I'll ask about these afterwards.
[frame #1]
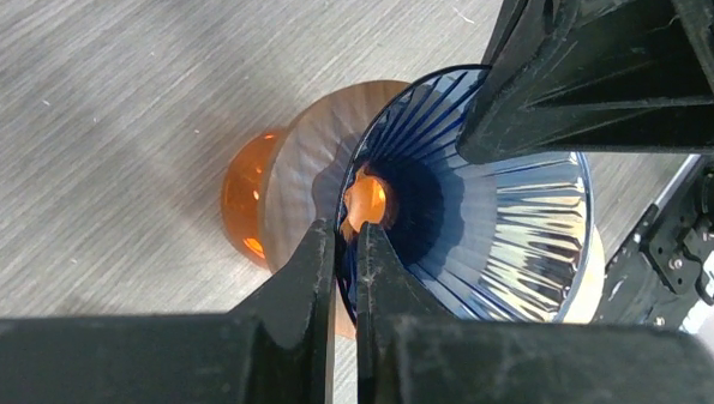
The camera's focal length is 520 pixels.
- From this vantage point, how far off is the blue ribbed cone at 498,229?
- 0.192 meters.
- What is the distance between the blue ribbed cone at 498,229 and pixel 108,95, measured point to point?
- 0.220 meters.
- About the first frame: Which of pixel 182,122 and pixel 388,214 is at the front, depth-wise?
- Pixel 388,214.
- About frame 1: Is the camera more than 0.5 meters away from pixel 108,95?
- No.
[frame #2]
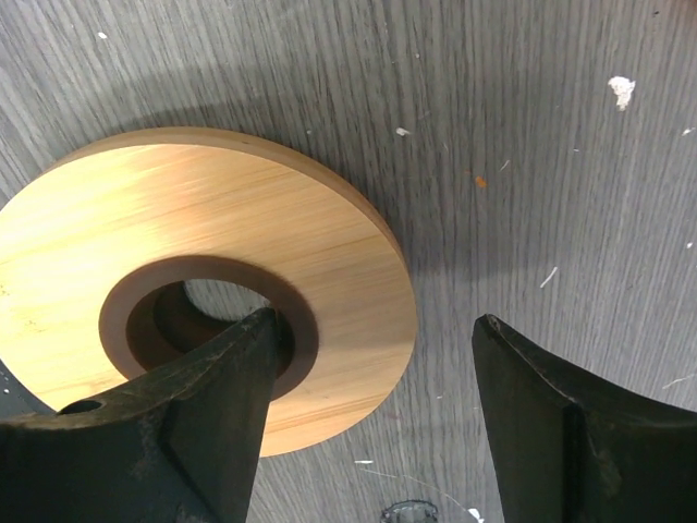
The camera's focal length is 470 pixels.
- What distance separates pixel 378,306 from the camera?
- 0.136 meters.
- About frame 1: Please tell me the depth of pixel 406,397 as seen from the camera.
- 0.033 meters.
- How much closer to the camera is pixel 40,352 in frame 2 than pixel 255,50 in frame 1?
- 0.173 meters.
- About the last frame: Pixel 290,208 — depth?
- 0.118 meters.
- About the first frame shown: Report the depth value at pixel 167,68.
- 0.292 meters.
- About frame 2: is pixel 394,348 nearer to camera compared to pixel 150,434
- No.
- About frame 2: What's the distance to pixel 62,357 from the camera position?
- 0.141 meters.
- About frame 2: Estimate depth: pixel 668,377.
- 0.197 meters.
